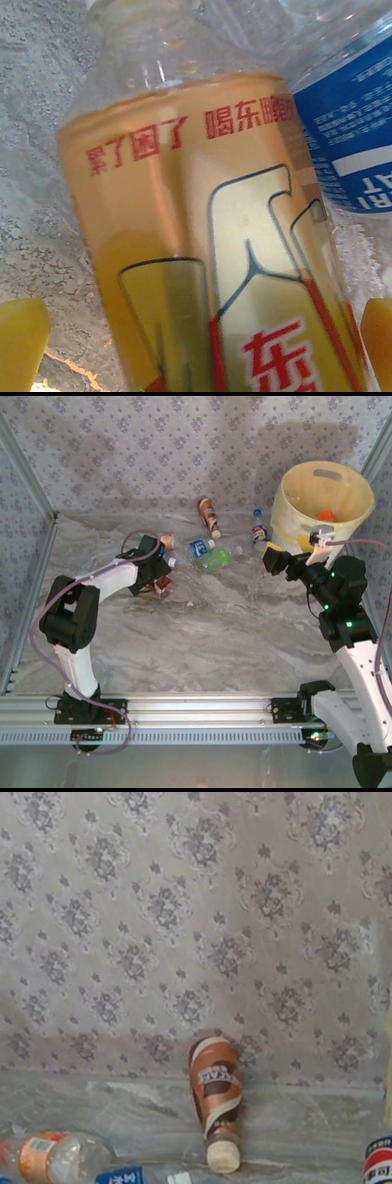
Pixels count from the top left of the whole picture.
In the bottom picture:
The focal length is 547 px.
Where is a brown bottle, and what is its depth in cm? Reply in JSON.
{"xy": [213, 1096], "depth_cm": 58.7}
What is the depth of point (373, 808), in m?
0.466
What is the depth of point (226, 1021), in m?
0.651
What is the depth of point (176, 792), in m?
0.527
